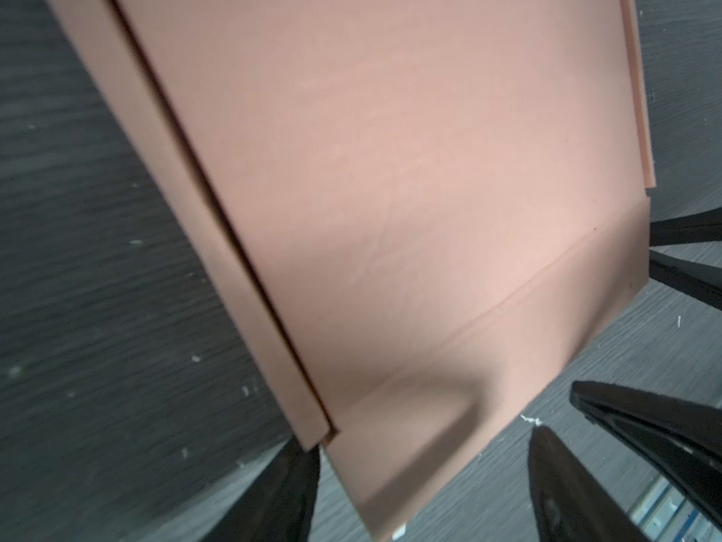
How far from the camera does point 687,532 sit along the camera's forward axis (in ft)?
0.78

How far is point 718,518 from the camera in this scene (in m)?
0.10

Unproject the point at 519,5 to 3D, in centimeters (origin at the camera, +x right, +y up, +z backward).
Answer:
(4.3, 6.8, -8.4)

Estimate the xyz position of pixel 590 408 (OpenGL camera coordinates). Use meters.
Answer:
(0.085, -0.048, -0.115)

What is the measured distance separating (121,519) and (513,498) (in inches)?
6.29

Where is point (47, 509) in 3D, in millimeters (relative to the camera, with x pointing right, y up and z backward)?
(-76, -55, -103)

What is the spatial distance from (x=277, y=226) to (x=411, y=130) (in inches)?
1.43

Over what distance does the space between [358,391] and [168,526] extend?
76 millimetres

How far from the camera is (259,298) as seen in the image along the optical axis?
71mm

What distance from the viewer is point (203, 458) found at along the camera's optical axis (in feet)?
0.37

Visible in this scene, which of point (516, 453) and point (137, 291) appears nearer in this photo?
point (137, 291)

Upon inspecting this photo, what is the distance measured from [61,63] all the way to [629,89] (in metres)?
0.17

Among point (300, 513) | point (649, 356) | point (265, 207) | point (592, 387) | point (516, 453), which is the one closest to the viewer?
point (265, 207)

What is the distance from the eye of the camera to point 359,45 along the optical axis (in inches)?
2.80

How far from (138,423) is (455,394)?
87 mm

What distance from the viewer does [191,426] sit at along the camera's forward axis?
0.11 meters

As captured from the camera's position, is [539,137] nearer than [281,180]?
No

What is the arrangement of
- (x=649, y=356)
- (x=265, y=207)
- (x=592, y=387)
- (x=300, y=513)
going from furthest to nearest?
1. (x=649, y=356)
2. (x=592, y=387)
3. (x=300, y=513)
4. (x=265, y=207)

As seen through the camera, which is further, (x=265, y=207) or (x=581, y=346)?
(x=581, y=346)

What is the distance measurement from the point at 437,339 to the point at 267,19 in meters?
0.07

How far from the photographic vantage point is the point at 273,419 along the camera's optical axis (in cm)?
11.9

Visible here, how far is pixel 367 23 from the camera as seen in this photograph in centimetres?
7.1

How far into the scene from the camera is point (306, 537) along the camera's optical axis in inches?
3.76
